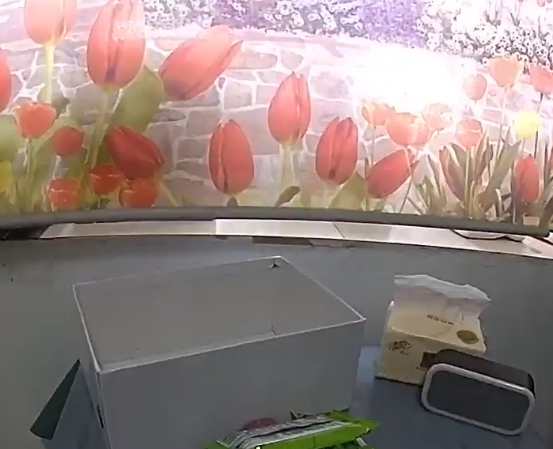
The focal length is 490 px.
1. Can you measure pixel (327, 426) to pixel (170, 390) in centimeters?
That's roughly 15.0 centimetres.
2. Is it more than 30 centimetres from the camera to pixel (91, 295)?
Yep
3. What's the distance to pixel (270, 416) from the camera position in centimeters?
Roughly 48.7 centimetres from the viewpoint.
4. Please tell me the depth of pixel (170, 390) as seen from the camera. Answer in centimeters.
Somewhere near 41.7 centimetres.
